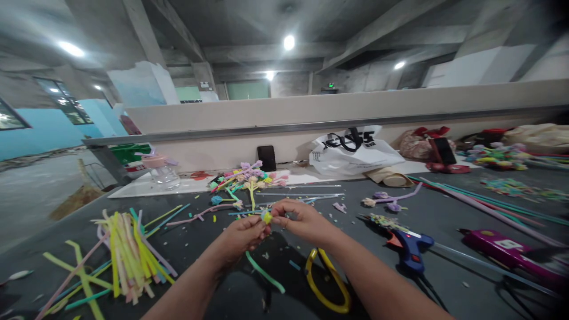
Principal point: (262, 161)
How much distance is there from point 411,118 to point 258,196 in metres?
0.83

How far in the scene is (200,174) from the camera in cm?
70.6

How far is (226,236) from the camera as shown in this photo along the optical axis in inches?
8.95

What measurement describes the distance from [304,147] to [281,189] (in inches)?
12.51

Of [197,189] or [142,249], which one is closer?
[142,249]

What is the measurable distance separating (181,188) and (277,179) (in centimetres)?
41.1

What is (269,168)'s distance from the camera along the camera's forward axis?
0.69 m

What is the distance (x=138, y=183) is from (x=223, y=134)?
51.8 cm

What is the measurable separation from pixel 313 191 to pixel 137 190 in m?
0.74

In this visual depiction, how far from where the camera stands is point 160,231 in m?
0.37

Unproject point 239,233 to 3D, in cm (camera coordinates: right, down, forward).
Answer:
(-3.9, 16.0, 23.1)

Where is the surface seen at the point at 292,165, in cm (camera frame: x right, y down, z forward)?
(15.7, 2.9, 74.0)

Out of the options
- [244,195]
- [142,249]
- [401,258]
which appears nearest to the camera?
[401,258]

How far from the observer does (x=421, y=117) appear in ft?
2.08

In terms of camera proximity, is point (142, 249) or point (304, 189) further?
point (304, 189)

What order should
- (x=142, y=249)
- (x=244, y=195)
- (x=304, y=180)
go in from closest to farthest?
1. (x=142, y=249)
2. (x=244, y=195)
3. (x=304, y=180)

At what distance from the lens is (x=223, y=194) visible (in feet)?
1.74

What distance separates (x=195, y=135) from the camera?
556 mm

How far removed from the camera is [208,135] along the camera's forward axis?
569mm

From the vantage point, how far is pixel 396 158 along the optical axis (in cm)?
54.8

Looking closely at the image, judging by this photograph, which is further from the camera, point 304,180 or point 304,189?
point 304,180

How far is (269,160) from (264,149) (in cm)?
7.6

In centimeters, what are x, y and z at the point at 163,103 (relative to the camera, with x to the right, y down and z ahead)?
(-130.3, -100.3, 180.6)
